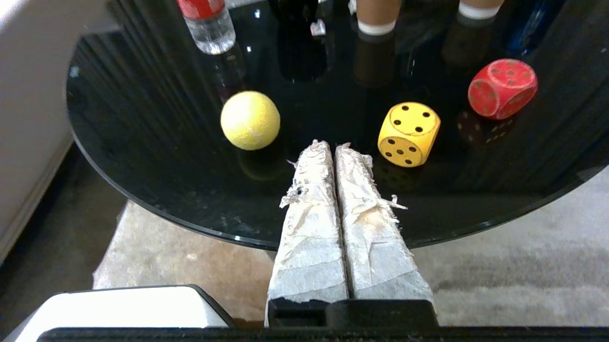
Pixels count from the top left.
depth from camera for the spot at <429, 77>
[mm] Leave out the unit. 393
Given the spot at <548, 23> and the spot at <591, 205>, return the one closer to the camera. spot at <548, 23>
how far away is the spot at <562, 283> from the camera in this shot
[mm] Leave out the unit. 610
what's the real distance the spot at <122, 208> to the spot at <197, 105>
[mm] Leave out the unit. 619
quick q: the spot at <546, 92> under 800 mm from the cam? Yep
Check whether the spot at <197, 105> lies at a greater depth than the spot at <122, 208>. Nope
